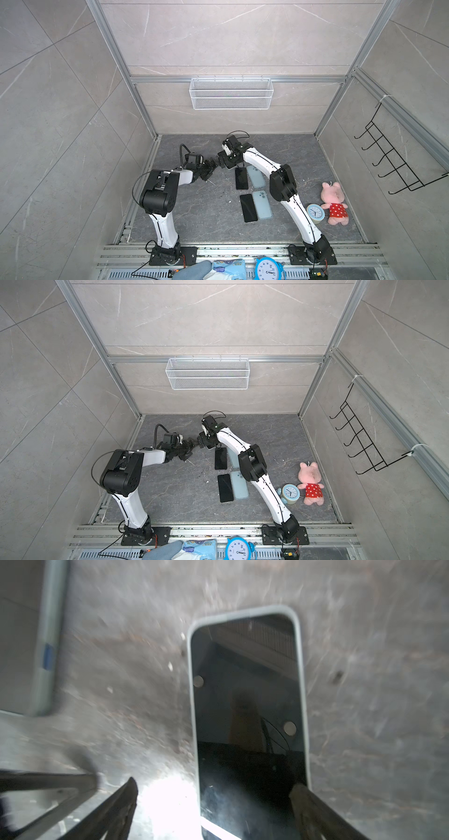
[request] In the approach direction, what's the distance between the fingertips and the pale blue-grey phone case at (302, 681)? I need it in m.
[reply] 0.042 meters.
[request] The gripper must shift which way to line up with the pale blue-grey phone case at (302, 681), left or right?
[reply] Right.
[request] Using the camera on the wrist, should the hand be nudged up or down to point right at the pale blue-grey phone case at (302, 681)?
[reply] Up.
